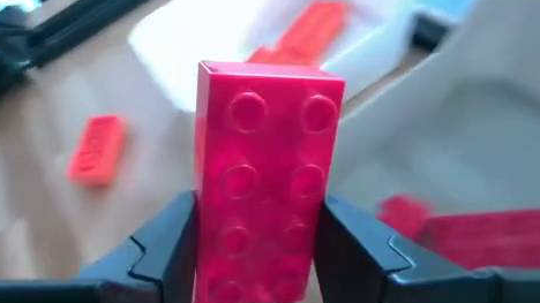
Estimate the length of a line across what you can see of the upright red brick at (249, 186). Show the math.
Real size ≈ 3.1 cm
Endpoints: (197, 184), (324, 191)
Size in the image = √((324 - 197)² + (191 - 184)²) = 127 px
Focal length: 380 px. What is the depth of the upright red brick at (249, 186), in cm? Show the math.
Distance = focal length · real size / size in the image = 380 · 3.1 / 127 = 9.3 cm
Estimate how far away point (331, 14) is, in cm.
34.5
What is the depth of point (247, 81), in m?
0.082
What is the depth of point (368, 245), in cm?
7.0
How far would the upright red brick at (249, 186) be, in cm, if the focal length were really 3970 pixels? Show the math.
Distance = focal length · real size / size in the image = 3970 · 3.1 / 127 = 96.9 cm
